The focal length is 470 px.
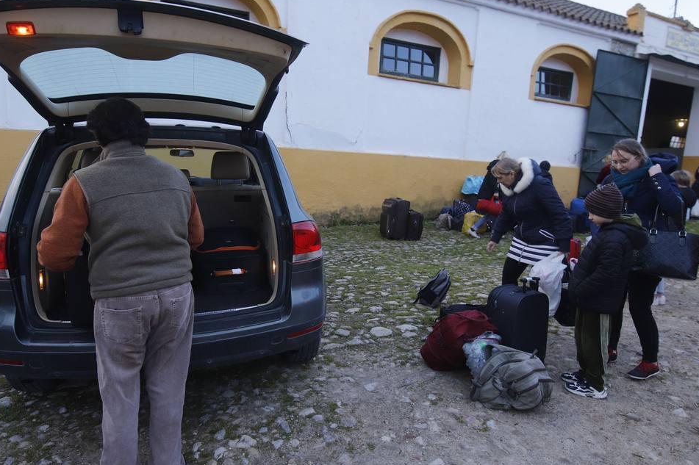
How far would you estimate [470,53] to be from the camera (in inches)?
454

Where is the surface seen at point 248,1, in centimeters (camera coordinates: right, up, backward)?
(-203, 458, -928)

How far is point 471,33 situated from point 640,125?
663 centimetres

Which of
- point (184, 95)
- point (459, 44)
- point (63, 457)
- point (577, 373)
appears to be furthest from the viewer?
point (459, 44)

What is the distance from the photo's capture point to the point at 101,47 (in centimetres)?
224

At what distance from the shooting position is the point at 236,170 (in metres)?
4.10

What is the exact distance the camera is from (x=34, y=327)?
239 centimetres

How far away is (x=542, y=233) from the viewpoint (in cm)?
416

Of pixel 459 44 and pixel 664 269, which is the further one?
pixel 459 44

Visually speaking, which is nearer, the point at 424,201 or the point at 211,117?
the point at 211,117

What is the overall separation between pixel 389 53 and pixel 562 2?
27.1 ft

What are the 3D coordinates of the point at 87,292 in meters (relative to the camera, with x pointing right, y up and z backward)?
(-1.41, -0.32, -2.44)

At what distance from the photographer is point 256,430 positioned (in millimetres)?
2662

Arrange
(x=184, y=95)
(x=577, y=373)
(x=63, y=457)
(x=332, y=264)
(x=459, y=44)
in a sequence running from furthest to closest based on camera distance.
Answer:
(x=459, y=44) → (x=332, y=264) → (x=577, y=373) → (x=184, y=95) → (x=63, y=457)

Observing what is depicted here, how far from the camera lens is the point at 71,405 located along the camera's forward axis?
280cm

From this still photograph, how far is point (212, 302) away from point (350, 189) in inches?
298

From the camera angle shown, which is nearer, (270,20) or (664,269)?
(664,269)

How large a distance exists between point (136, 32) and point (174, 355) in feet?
4.78

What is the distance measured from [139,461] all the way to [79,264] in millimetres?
1091

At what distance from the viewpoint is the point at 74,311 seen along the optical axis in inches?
95.9

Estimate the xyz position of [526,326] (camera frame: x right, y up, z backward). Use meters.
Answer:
(1.26, -0.68, -3.43)

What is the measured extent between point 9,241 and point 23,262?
0.13 m

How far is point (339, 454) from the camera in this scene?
250cm
